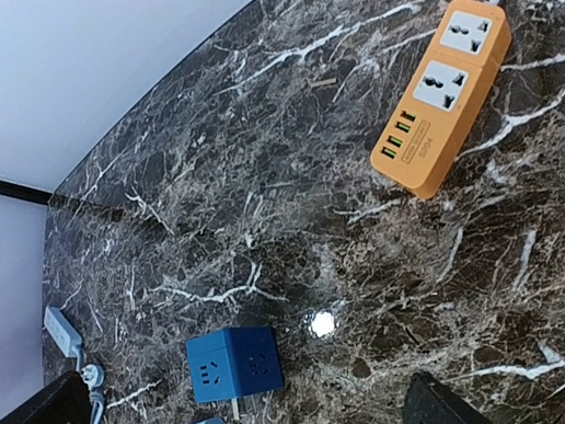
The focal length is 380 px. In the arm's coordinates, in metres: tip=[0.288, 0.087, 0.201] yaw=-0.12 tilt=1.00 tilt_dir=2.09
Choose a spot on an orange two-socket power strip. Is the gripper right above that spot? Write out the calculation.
Orange two-socket power strip: at (426, 132)
Where the gripper would land: (438, 342)
Gap right in the image ≈ 0.018 m, ignoring height (the point only appears left of the landing spot because of the viewpoint)
Gap up in the image ≈ 0.143 m
Image right, in the arm's axes = (cos(yaw), sin(yaw)) = (cos(-0.12), sin(-0.12)) = (0.993, -0.120)
Image up, in the arm's axes = (-sin(yaw), cos(yaw)) = (0.120, 0.993)
Move = gap right × image right + gap up × image up = 0.018 × (0.993, -0.120) + 0.143 × (0.120, 0.993) = (0.035, 0.140) m
Target = tip + move = (0.288, 0.087) + (0.035, 0.140) = (0.323, 0.227) m
Distance to move = √(0.035² + 0.140²) = 0.144 m
Lined up (within 0.02 m)? 0.144 ≥ 0.02, so no
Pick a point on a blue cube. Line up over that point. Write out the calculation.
Blue cube: at (233, 362)
Where the gripper would land: (438, 342)
Gap right in the image ≈ -0.146 m
Gap up in the image ≈ -0.011 m
Image right, in the arm's axes = (cos(yaw), sin(yaw)) = (cos(-0.12), sin(-0.12)) = (0.993, -0.120)
Image up, in the arm's axes = (-sin(yaw), cos(yaw)) = (0.120, 0.993)
Move = gap right × image right + gap up × image up = -0.146 × (0.993, -0.120) + (-0.011) × (0.120, 0.993) = (-0.146, 0.007) m
Target = tip + move = (0.288, 0.087) + (-0.146, 0.007) = (0.142, 0.094) m
Distance to move = √((-0.146)² + 0.007²) = 0.146 m
Lined up to begin with (within 0.02 m)? 0.146 ≥ 0.02, so no
